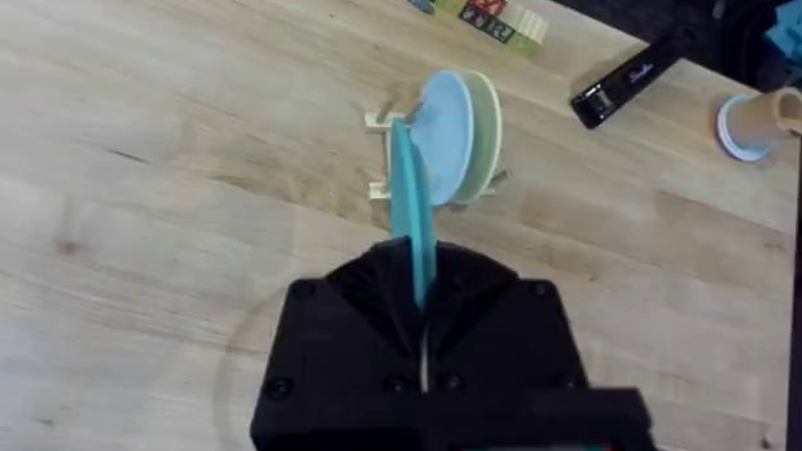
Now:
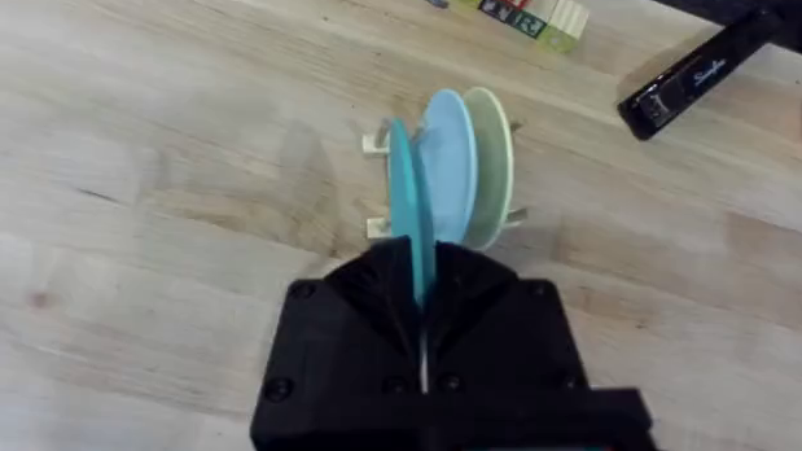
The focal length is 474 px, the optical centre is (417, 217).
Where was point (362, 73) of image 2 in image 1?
[362, 62]
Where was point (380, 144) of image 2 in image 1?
[380, 122]
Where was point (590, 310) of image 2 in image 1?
[553, 265]
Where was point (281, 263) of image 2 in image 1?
[293, 220]
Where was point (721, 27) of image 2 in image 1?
[647, 44]
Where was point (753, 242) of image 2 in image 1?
[677, 214]
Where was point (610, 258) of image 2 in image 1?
[568, 224]
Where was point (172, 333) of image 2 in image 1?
[195, 280]
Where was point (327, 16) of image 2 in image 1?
[332, 13]
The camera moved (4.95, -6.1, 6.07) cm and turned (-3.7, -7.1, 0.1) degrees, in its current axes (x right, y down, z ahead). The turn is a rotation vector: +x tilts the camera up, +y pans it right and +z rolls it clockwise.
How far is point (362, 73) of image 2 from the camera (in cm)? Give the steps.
Match in image 1: (362, 62)
Lens distortion: small
Corrected for the turn = (362, 62) rotated by (3.7, 7.1, -0.1) degrees = (420, 29)
Disparity in x = 420 − 362 = 58 px
Pixels from centre = 420 − 417 = 3 px
Depth = (focal length × move right − pixels from centre × move ahead) / disparity = (474 × 4.95 − 3 × 6.07) / 58 = (2346.3 − 18.21) / 58 = 2328.09 / 58 = 40.1 cm
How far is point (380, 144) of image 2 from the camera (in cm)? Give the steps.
Match in image 1: (380, 122)
Lens distortion: small
Corrected for the turn = (380, 122) rotated by (3.7, 7.1, -0.1) degrees = (439, 90)
Disparity in x = 439 − 380 = 59 px
Pixels from centre = 439 − 417 = 22 px
Depth = (focal length × move right − pixels from centre × move ahead) / disparity = (474 × 4.95 − 22 × 6.07) / 59 = (2346.3 − 133.54) / 59 = 2212.76 / 59 = 37.5 cm
